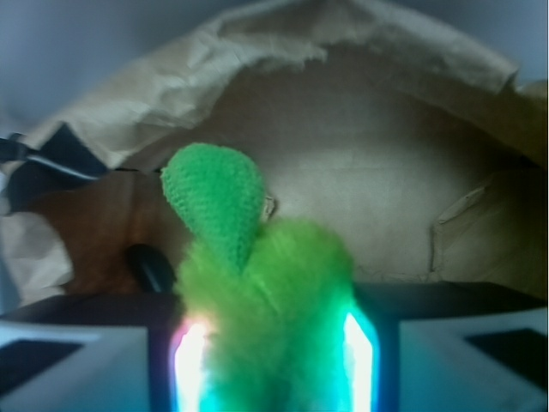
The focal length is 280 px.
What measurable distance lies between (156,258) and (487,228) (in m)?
0.208

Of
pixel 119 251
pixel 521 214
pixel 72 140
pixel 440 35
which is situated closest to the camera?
pixel 440 35

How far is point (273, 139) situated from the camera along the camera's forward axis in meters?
0.173

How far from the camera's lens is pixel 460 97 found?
0.306ft

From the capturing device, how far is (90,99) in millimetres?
96

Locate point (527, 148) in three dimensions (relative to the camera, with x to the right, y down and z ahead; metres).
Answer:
(0.107, -0.024, 0.102)

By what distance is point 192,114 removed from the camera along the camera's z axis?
9.9 centimetres

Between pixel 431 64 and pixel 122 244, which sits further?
pixel 122 244

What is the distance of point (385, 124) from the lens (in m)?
0.152

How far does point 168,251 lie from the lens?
0.205 m

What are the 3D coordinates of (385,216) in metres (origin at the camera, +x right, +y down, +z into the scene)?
(0.074, 0.004, 0.166)

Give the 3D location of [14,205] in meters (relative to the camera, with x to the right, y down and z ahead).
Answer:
(-0.095, -0.002, 0.102)

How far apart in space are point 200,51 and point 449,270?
0.167 m

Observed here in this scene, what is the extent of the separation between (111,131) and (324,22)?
0.081 metres

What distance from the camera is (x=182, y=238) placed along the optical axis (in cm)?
20.2

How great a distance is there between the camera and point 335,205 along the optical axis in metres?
0.174

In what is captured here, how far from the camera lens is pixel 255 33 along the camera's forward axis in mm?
90

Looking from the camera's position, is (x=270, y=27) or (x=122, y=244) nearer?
(x=270, y=27)

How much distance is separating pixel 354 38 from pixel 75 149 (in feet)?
0.339

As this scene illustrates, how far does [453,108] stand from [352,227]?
0.280ft

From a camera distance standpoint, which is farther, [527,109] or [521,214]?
[521,214]

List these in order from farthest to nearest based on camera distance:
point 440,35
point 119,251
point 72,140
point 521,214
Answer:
point 119,251, point 521,214, point 72,140, point 440,35

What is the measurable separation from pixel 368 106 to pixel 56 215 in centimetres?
16.0
